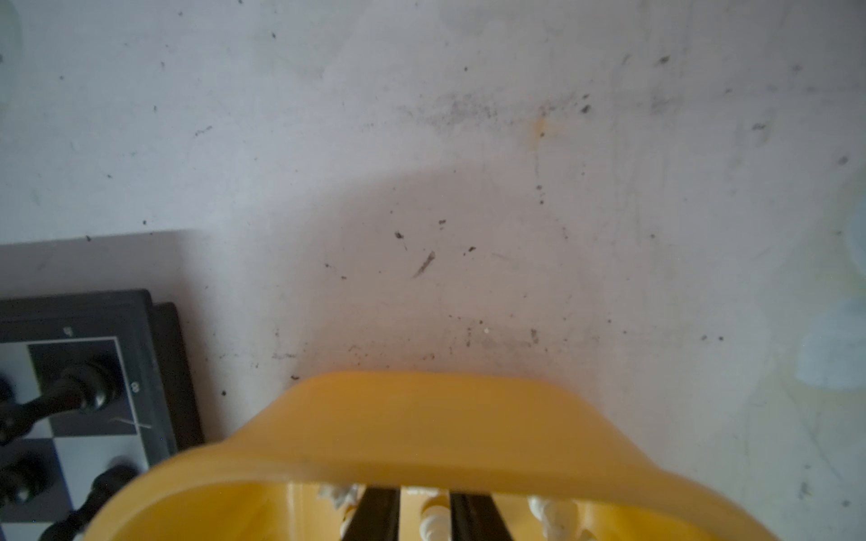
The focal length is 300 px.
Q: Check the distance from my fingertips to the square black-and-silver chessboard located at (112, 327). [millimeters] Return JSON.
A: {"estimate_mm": 114}
